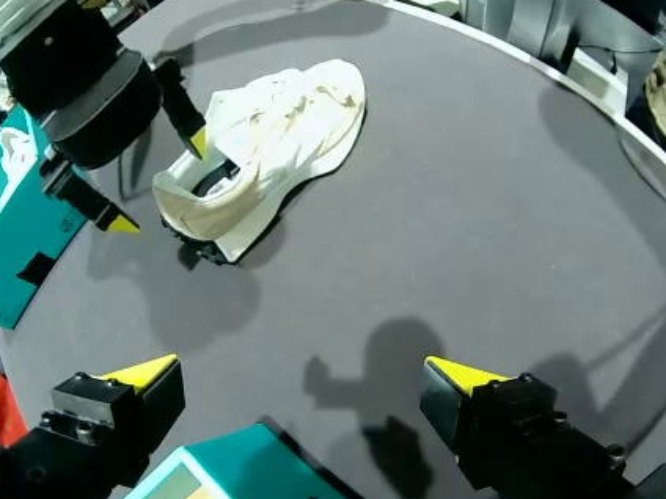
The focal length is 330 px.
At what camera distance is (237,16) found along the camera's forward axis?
57.0 cm

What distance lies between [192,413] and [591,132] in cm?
62.3

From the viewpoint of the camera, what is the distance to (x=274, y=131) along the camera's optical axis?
0.29m

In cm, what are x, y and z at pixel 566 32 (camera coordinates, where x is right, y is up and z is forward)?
(60.2, 54.4, 54.8)

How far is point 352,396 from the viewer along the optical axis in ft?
0.93

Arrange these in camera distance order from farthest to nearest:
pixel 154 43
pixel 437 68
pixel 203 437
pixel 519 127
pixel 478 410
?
pixel 154 43 > pixel 437 68 > pixel 519 127 > pixel 203 437 > pixel 478 410

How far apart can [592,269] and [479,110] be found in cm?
24.5

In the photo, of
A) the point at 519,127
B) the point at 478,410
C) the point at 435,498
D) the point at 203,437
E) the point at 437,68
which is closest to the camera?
the point at 478,410

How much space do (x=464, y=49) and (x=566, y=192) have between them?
284mm

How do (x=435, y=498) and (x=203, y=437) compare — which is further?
(x=203, y=437)

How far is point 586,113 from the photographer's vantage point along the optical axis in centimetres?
36.4

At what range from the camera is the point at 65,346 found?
340 millimetres

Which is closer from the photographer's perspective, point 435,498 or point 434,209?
point 435,498

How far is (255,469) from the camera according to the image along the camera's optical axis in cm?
19.4

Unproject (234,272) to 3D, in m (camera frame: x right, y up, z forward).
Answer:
(-0.105, -0.025, 0.346)

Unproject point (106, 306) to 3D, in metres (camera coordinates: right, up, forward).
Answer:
(-0.292, -0.076, 0.353)

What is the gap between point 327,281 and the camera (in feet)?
1.08

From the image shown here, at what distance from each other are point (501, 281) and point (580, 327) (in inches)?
4.23

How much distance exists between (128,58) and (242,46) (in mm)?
471

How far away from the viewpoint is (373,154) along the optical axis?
377 millimetres

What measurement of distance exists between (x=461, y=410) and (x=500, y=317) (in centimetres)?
24.4

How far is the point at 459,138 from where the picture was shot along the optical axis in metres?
0.37

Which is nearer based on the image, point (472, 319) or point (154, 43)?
point (472, 319)
